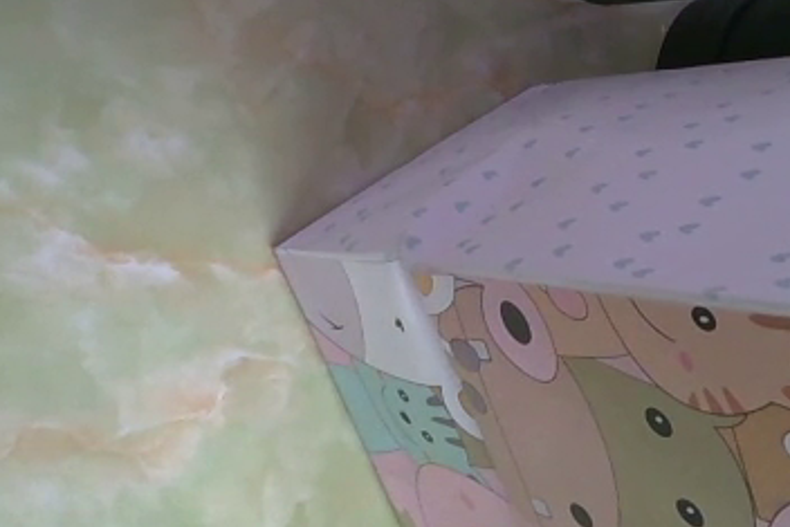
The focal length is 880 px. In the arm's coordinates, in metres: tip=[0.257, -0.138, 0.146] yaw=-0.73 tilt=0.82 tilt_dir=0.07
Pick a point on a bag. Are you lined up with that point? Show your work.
Bag: at (656, 431)
Spot straight below the gripper: (49, 349)
Gap right in the picture ≈ 0.073 m
Gap up in the picture ≈ -0.007 m
Picture right, in the arm's axes = (cos(yaw), sin(yaw)) = (cos(-0.73), sin(-0.73)) = (0.745, -0.667)
Picture up, in the arm's axes = (-sin(yaw), cos(yaw)) = (0.667, 0.745)
Move = gap right × picture right + gap up × picture up = 0.073 × (0.745, -0.667) + (-0.007) × (0.667, 0.745) = (0.050, -0.054) m
Target = tip + move = (0.257, -0.138) + (0.050, -0.054) = (0.307, -0.192) m
Length of the move = √(0.050² + (-0.054)²) = 0.074 m
Lined up (within 0.02 m)? 0.074 ≥ 0.02, so no
